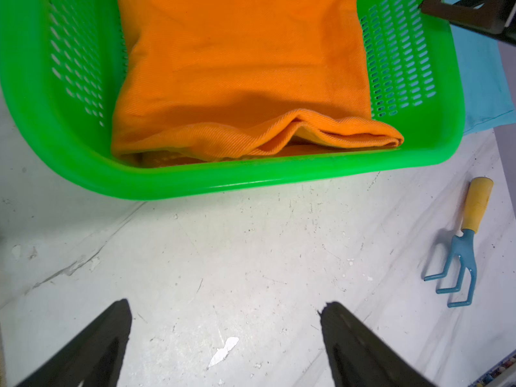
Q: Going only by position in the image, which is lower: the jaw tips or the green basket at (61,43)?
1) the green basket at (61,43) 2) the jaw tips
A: 2
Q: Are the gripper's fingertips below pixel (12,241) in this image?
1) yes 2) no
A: 1
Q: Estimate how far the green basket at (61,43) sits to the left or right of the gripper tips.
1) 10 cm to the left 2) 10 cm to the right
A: 1
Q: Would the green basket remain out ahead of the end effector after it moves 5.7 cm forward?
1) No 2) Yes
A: 2
